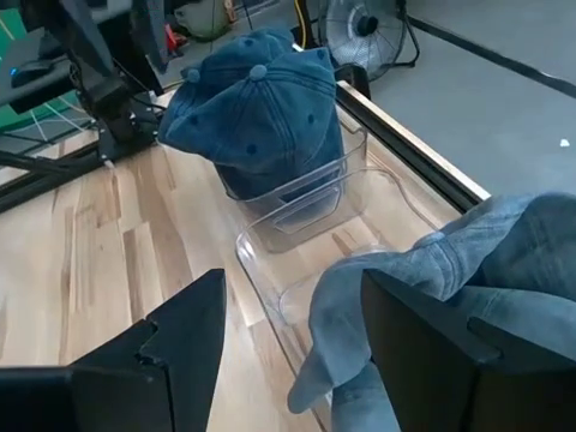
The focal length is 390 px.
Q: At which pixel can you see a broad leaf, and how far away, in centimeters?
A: not in this picture
